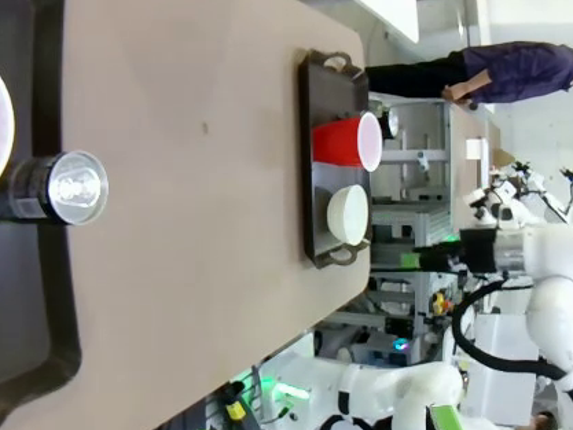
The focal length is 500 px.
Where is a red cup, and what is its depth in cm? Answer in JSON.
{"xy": [349, 142], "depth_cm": 94.0}
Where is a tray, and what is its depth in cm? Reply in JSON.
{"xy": [4, 272], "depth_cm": 41.6}
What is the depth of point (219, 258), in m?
0.763
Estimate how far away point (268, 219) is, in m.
0.880
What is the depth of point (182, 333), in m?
0.683
